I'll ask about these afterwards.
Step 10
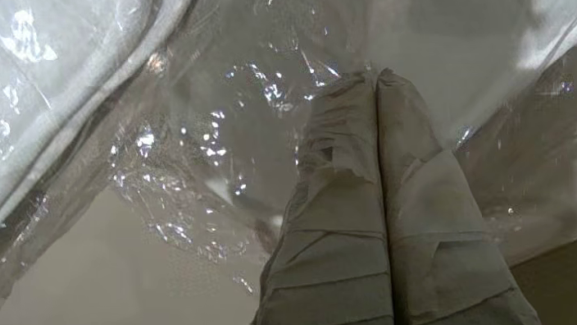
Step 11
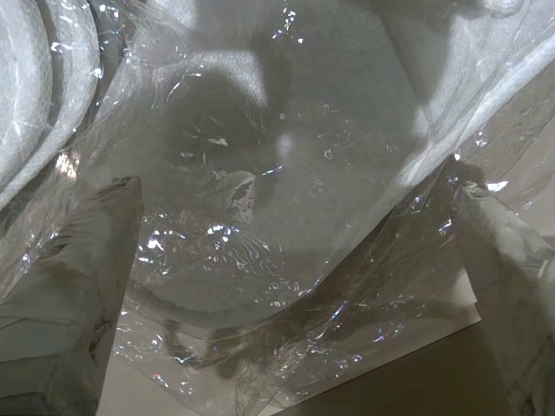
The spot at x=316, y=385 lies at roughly 20 centimetres from the camera.
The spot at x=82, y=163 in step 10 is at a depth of 18 centimetres.
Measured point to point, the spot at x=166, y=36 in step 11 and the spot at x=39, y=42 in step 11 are 3 centimetres apart.
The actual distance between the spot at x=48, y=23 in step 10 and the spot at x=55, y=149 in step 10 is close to 4 centimetres.
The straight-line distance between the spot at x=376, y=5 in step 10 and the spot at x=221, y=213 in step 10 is 9 centimetres.
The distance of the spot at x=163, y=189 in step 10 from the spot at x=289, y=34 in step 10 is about 8 centimetres.
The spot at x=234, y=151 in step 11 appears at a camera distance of 14 centimetres.
